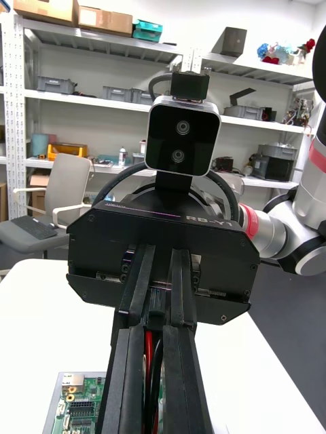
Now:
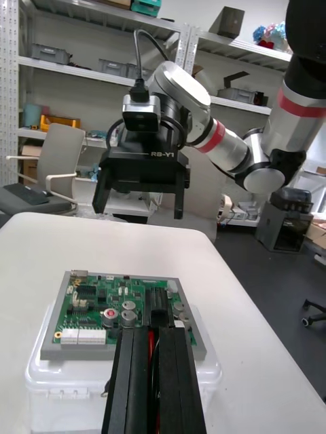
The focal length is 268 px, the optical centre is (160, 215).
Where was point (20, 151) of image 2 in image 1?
[29, 181]
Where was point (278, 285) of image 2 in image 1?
[301, 310]
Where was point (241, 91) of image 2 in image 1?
[248, 108]
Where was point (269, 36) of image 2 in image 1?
[273, 52]
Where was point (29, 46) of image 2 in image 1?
[35, 78]
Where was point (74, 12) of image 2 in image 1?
[78, 43]
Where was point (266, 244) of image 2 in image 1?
hidden
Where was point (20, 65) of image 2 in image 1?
[26, 98]
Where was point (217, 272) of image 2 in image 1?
[237, 325]
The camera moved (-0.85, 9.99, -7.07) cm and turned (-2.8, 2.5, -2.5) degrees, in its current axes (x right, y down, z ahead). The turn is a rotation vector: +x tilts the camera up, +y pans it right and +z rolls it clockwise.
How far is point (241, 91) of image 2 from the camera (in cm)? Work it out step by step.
Same point in image 1: (248, 108)
Lens distortion: small
Corrected for the turn = (248, 108) rotated by (2.8, -2.5, 2.5) degrees = (242, 98)
Parallax in y = 98 - 91 = 7 px, too small to triangulate
Depth ≈ 264.9 cm
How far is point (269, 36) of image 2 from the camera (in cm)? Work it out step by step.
Same point in image 1: (273, 52)
Lens distortion: too large to triangulate
Depth ≈ 249.6 cm
